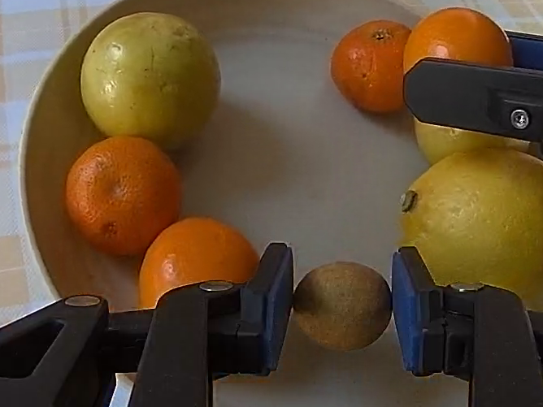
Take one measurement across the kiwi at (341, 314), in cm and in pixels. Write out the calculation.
Actual size ≈ 2.2 cm
Edges: (341, 261), (341, 352)
Size in pixels = 352 − 261 = 91 px
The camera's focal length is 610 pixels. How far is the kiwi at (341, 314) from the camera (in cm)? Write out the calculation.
Depth = focal length × actual size ÷ size in pixels = 610 × 2.2 ÷ 91 = 14.7 cm
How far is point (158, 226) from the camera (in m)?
0.17
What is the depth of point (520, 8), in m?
0.35
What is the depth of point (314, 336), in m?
0.14
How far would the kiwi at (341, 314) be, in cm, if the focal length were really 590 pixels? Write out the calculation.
Depth = focal length × actual size ÷ size in pixels = 590 × 2.2 ÷ 91 = 14.3 cm
